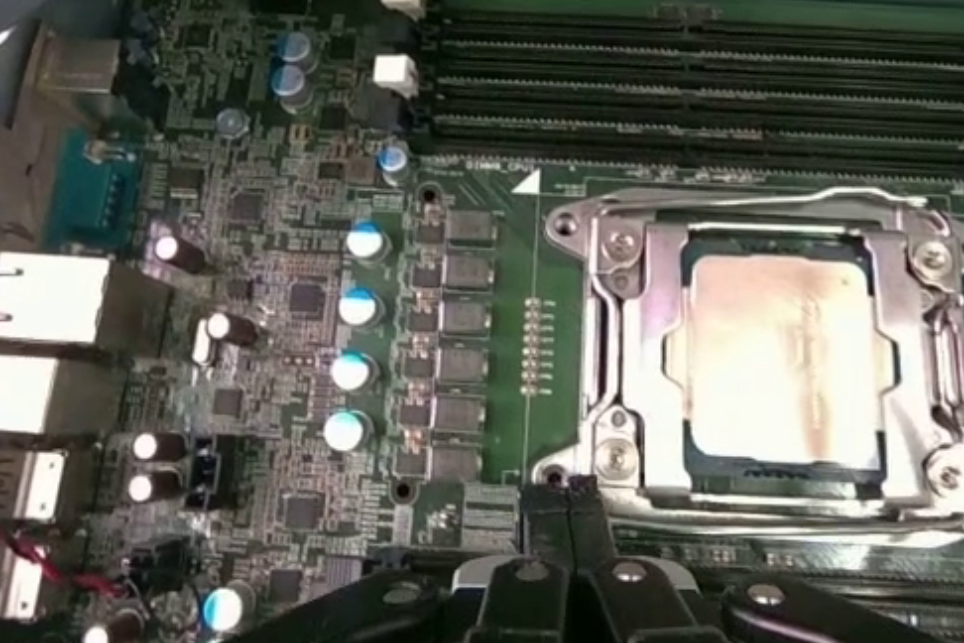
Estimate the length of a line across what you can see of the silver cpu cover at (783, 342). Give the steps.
Actual size ≈ 7.4 cm
Edge pixels: (774, 535), (790, 194)
Size in the image = √((790 − 774)² + (535 − 194)²) = 341 px
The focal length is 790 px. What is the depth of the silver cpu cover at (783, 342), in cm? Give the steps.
Distance = focal length × actual size ÷ size in the image = 790 × 7.4 ÷ 341 = 17.1 cm
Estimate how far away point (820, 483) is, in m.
0.163
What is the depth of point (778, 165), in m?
0.185
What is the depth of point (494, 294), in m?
0.179
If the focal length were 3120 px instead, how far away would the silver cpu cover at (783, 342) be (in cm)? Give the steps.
Distance = focal length × actual size ÷ size in the image = 3120 × 7.4 ÷ 341 = 67.7 cm
